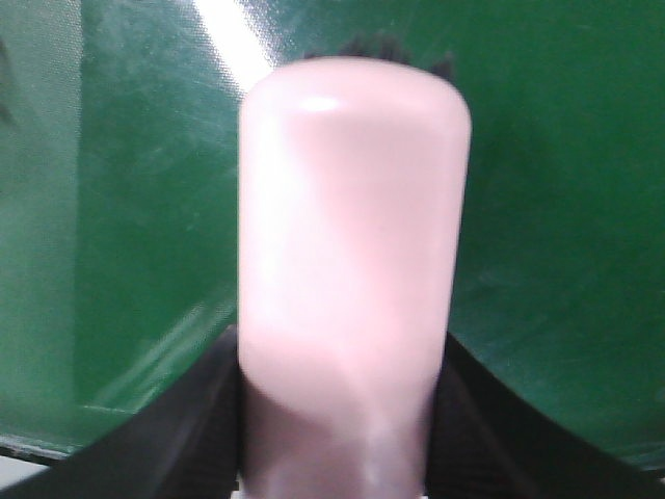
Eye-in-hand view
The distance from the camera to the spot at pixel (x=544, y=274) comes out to 21.8 centimetres.
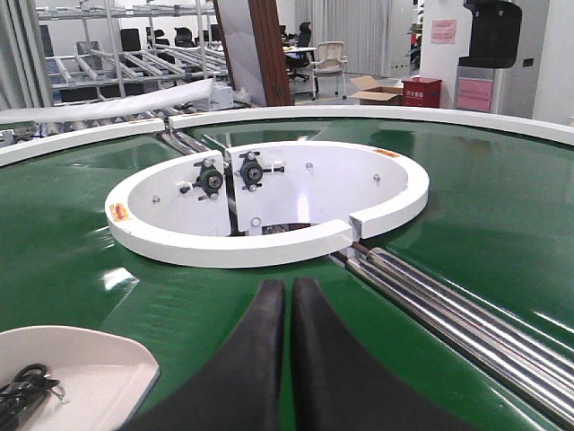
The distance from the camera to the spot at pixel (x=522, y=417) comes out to 39.2 centimetres.
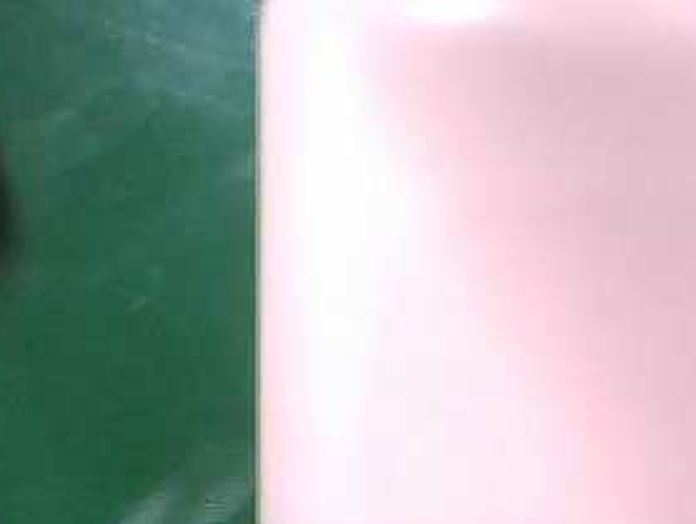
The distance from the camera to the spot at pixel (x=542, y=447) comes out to 8.4 centimetres.
